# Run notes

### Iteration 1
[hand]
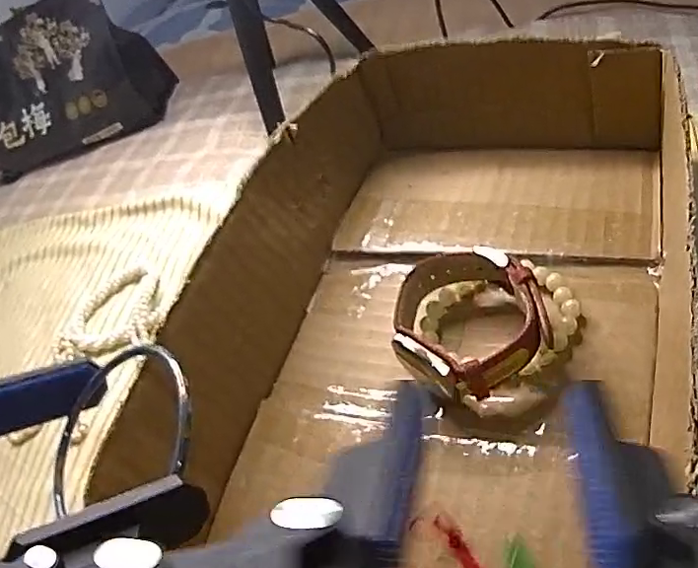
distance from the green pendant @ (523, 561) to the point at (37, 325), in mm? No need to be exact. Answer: about 338 mm

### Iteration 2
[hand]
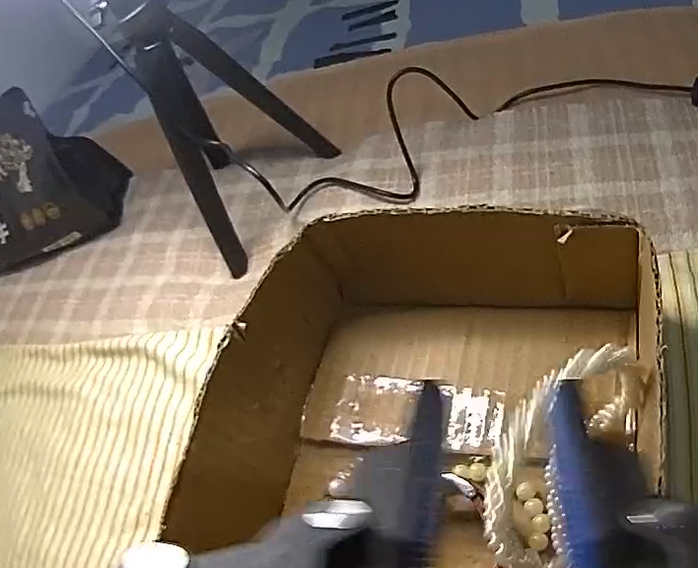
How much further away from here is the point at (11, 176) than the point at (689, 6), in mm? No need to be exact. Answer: about 74 mm
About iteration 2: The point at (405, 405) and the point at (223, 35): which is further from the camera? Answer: the point at (223, 35)
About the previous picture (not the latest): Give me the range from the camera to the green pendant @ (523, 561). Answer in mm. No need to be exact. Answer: about 172 mm
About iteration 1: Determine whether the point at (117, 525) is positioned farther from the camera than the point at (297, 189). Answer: no
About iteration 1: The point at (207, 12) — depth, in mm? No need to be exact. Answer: about 721 mm
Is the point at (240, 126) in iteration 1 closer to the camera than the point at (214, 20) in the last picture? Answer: yes
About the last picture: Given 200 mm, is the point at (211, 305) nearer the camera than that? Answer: no
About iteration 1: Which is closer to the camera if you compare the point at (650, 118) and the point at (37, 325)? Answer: the point at (650, 118)
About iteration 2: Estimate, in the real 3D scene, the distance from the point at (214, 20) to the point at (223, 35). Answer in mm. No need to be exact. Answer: about 68 mm
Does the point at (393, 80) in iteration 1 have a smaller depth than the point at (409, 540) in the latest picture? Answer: no
